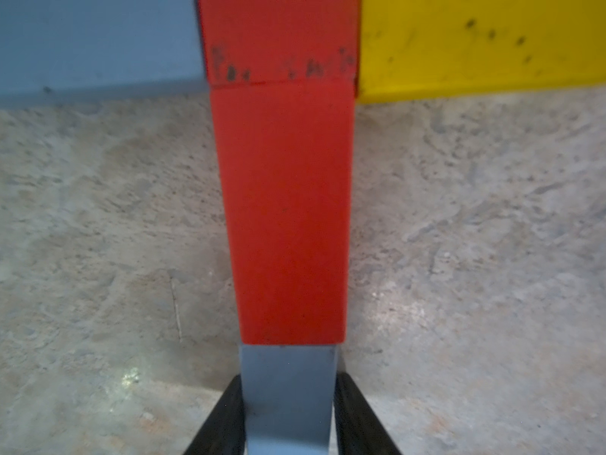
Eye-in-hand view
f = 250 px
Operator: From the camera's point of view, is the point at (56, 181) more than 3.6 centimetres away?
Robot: yes
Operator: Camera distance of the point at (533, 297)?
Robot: 7.9 centimetres
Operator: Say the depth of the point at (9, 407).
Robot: 9.5 centimetres
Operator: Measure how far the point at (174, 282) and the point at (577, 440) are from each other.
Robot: 16.0 centimetres
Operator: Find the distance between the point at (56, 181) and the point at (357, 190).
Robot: 8.3 centimetres
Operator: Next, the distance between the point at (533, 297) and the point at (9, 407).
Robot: 19.7 centimetres
